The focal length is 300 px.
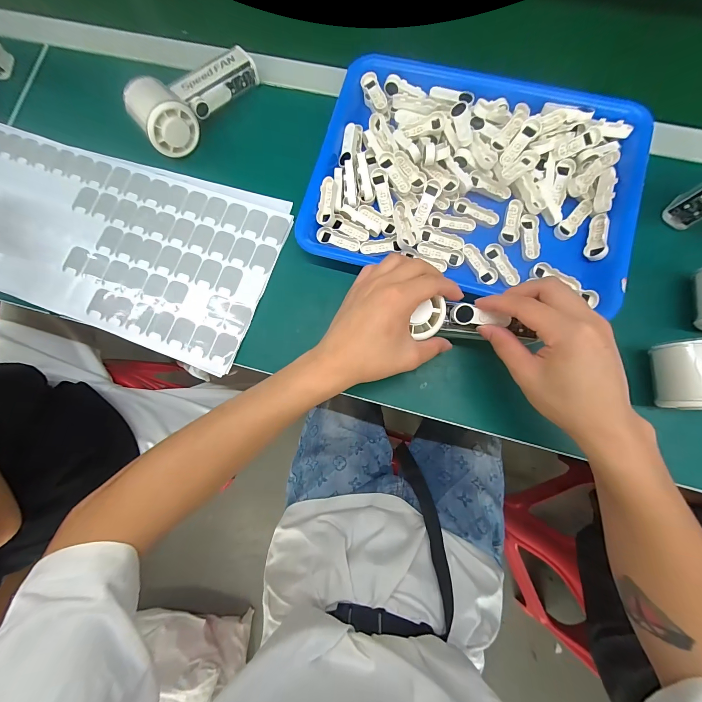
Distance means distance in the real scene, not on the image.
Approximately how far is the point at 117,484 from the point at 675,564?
40.2cm

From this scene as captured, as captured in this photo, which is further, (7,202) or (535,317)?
(7,202)

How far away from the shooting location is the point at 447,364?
0.323 m

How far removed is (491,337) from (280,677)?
13.29 inches

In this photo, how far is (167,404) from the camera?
23.07 inches

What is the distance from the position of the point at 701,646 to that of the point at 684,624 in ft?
0.044

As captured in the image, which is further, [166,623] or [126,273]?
[166,623]

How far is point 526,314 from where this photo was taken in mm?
227

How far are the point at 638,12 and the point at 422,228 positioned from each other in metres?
0.475

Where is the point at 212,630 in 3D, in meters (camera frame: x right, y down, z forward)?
(-0.397, 0.803, 0.874)

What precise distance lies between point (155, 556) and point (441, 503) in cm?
88.7

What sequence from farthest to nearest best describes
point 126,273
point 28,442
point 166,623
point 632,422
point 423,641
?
1. point 166,623
2. point 28,442
3. point 126,273
4. point 423,641
5. point 632,422

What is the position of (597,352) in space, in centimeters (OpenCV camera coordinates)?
(16.4, 0.1, 20.2)

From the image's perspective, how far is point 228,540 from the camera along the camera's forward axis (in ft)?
3.311

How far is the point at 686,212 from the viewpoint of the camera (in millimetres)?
313

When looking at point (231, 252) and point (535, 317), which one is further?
point (231, 252)

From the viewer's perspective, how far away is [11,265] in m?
0.364

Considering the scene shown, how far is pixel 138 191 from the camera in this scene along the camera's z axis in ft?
1.212

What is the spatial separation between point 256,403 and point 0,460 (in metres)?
0.362

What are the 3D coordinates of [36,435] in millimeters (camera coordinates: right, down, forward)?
(-425, 114, 411)

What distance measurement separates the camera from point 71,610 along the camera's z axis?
18.2 cm

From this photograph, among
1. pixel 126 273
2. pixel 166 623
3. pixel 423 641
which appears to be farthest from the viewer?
pixel 166 623

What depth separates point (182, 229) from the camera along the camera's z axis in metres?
0.358
